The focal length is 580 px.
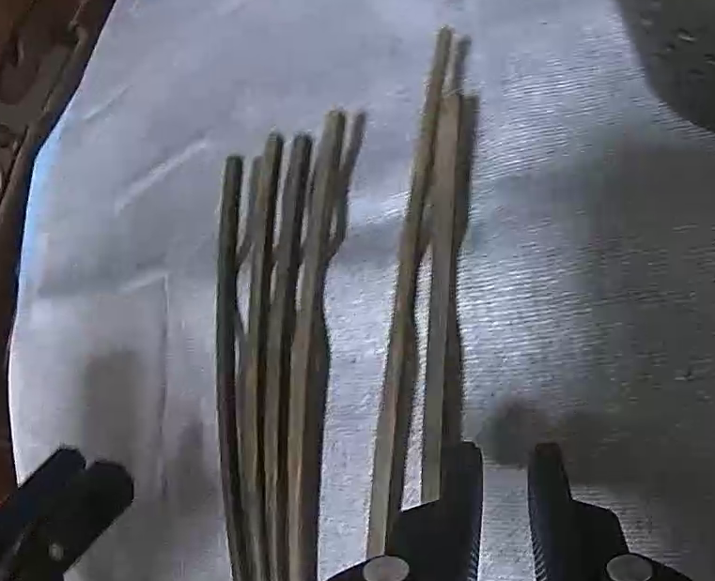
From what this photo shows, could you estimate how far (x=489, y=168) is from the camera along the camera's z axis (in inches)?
6.56

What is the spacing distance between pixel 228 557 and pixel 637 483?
5.76 inches

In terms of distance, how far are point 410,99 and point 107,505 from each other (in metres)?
0.174

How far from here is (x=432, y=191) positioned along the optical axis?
17.5 cm

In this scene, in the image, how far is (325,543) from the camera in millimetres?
166

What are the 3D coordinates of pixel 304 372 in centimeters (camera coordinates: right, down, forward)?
(-1.7, 2.6, 18.4)

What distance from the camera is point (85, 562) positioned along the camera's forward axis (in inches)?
10.24

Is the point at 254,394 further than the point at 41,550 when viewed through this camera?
Yes

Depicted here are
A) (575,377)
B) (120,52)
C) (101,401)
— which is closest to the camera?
(575,377)

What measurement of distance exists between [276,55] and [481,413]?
203 mm

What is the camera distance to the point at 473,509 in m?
0.093

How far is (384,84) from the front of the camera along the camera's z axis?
20.8 cm

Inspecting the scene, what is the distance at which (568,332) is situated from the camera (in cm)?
13.6

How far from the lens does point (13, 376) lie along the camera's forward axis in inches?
14.99

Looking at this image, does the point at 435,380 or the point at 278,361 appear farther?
the point at 278,361

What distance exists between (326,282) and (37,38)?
0.494 m

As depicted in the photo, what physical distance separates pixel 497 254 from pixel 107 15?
565mm

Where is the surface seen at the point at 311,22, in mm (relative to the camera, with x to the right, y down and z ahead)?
(-27, -128, 257)

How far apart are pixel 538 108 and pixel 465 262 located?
2.07 inches

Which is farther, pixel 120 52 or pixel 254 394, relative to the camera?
pixel 120 52

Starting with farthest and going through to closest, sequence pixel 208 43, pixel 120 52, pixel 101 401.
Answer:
pixel 120 52
pixel 208 43
pixel 101 401

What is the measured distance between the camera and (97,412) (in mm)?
278

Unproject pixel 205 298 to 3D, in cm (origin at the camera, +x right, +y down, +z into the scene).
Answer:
(-6.4, 0.3, 23.7)
